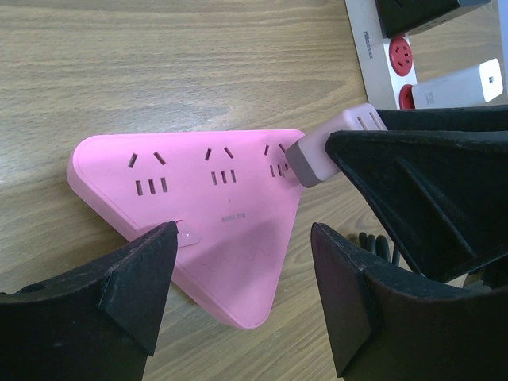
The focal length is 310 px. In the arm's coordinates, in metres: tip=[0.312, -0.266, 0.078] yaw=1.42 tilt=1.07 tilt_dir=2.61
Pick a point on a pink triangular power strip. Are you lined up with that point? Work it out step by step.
Pink triangular power strip: pixel (217, 182)
Where the gripper would land if lowered straight down: (217, 226)
Error right in the picture ≈ 0.001 m
Error up in the picture ≈ 0.024 m
Picture right, in the arm's axes = (cos(yaw), sin(yaw)) = (cos(1.42), sin(1.42)) = (0.150, 0.989)
Picture up, in the arm's axes = (-sin(yaw), cos(yaw)) = (-0.989, 0.150)
Move = error right · picture right + error up · picture up = 0.001 · (0.150, 0.989) + 0.024 · (-0.989, 0.150) = (-0.024, 0.005) m
Goal = tip + move = (0.312, -0.266) + (-0.024, 0.005) = (0.288, -0.261) m
Length of the move = √((-0.024)² + 0.005²) = 0.025 m
Lined up (within 0.02 m)? 0.025 ≥ 0.02, so no
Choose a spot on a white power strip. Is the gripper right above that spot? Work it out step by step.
White power strip: pixel (383, 83)
Where the gripper would land if lowered straight down: (217, 226)
Error right in the picture ≈ 0.180 m
Error up in the picture ≈ 0.129 m
Picture right, in the arm's axes = (cos(yaw), sin(yaw)) = (cos(1.42), sin(1.42)) = (0.150, 0.989)
Picture up, in the arm's axes = (-sin(yaw), cos(yaw)) = (-0.989, 0.150)
Move = error right · picture right + error up · picture up = 0.180 · (0.150, 0.989) + 0.129 · (-0.989, 0.150) = (-0.101, 0.197) m
Goal = tip + move = (0.312, -0.266) + (-0.101, 0.197) = (0.211, -0.069) m
Length of the move = √((-0.101)² + 0.197²) = 0.221 m
Lined up (within 0.02 m)? 0.221 ≥ 0.02, so no
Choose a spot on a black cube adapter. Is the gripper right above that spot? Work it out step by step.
Black cube adapter: pixel (402, 16)
Where the gripper would land if lowered straight down: (217, 226)
Error right in the picture ≈ 0.156 m
Error up in the picture ≈ 0.167 m
Picture right, in the arm's axes = (cos(yaw), sin(yaw)) = (cos(1.42), sin(1.42)) = (0.150, 0.989)
Picture up, in the arm's axes = (-sin(yaw), cos(yaw)) = (-0.989, 0.150)
Move = error right · picture right + error up · picture up = 0.156 · (0.150, 0.989) + 0.167 · (-0.989, 0.150) = (-0.142, 0.179) m
Goal = tip + move = (0.312, -0.266) + (-0.142, 0.179) = (0.170, -0.087) m
Length of the move = √((-0.142)² + 0.179²) = 0.228 m
Lined up (within 0.02 m)? 0.228 ≥ 0.02, so no
